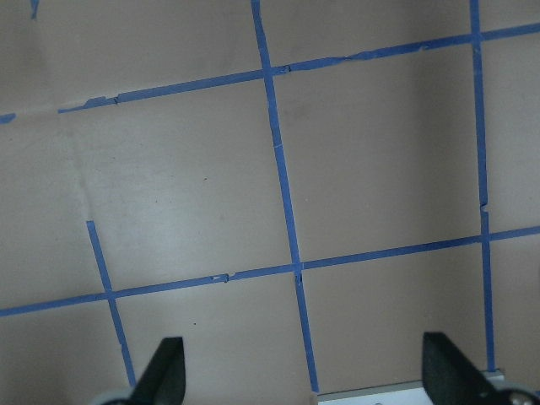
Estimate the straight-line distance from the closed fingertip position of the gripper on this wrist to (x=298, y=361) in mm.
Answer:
403

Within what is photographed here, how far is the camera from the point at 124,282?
1.654 feet

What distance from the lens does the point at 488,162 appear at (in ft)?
1.543

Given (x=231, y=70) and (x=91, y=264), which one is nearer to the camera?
(x=231, y=70)

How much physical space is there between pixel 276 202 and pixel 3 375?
449 mm

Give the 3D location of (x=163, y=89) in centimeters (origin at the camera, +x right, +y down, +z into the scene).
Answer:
(-13.0, -12.9, 45.2)

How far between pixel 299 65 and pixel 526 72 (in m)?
0.261

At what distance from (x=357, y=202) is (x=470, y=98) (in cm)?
17.7

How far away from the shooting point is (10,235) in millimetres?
490

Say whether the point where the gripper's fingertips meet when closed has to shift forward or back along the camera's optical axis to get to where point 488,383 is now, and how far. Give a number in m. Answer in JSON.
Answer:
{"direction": "back", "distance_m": 0.047}

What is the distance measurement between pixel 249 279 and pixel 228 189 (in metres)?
0.121

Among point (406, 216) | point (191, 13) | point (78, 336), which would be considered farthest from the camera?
point (78, 336)

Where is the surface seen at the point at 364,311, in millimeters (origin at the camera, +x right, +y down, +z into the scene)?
(117, 147, 513)

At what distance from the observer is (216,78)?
450mm

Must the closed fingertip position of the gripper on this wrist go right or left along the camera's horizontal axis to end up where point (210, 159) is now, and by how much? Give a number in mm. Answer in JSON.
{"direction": "left", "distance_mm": 89}

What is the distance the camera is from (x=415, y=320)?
0.516 m

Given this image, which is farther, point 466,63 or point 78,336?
point 78,336

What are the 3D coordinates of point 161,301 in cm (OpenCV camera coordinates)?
(-14.8, 13.3, 51.0)

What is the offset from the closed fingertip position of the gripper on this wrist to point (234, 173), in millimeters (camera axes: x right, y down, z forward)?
(-59, -92, 314)

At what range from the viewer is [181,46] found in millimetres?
442

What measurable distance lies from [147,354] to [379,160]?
398mm

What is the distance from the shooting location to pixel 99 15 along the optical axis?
435 millimetres

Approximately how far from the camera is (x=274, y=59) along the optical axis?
445 millimetres

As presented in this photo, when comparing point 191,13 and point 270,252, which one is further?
point 270,252

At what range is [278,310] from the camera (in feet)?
1.682

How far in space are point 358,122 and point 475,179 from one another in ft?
0.528

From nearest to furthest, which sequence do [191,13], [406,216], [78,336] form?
[191,13]
[406,216]
[78,336]
